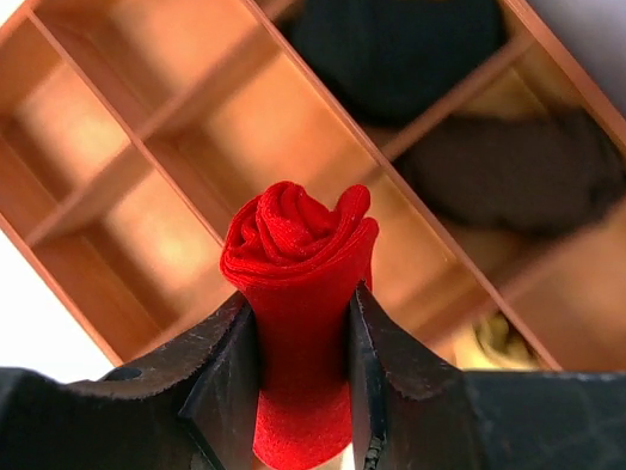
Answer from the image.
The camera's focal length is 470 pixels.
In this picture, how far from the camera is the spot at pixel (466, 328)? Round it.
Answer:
22 centimetres
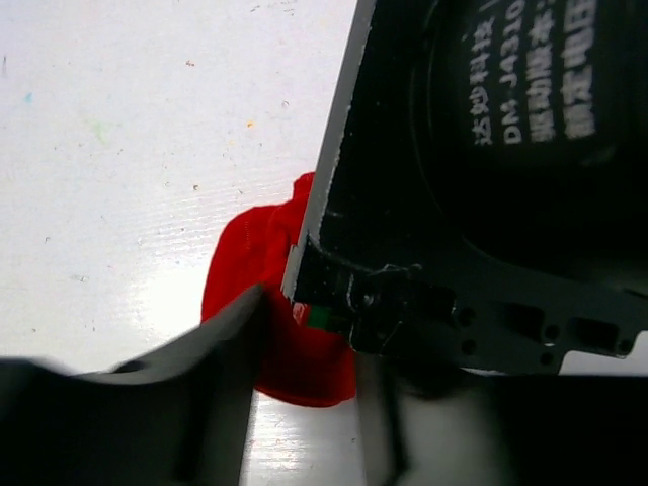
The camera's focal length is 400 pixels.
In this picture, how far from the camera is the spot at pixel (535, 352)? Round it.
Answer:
8 centimetres
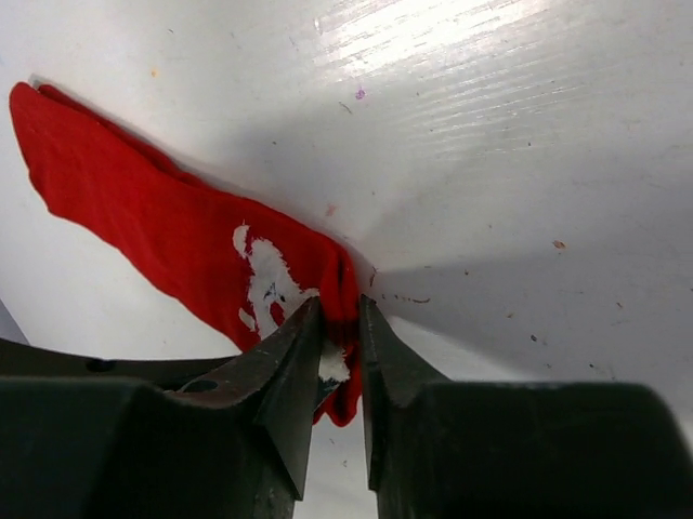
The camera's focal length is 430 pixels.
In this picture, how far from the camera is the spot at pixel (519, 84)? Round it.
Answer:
10 centimetres
